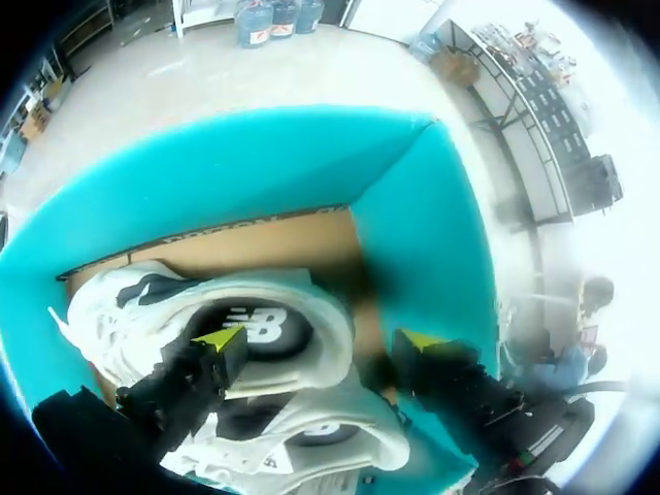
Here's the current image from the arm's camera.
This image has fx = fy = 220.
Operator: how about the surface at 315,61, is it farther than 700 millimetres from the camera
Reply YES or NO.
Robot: NO
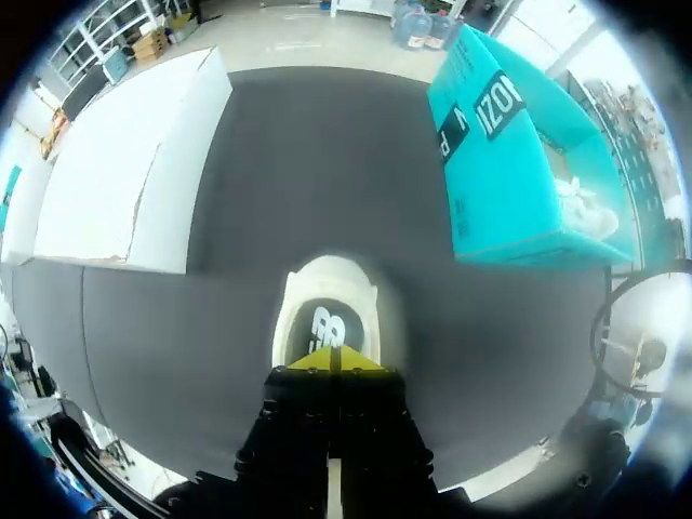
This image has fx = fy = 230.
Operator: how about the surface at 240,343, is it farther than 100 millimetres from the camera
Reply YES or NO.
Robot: YES
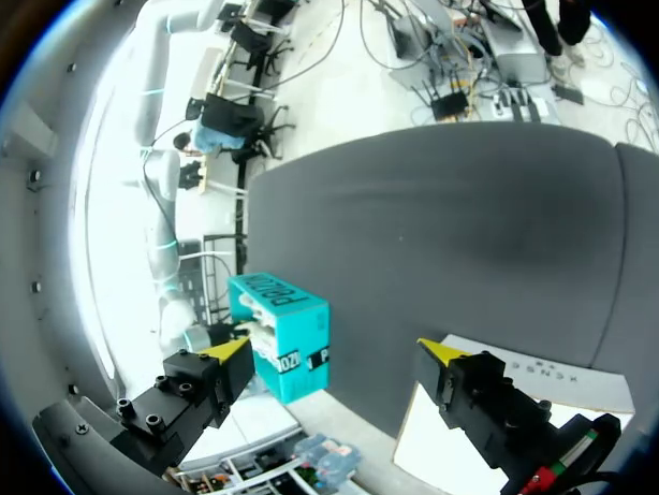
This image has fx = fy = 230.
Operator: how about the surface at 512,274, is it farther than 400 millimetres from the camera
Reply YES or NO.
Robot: NO
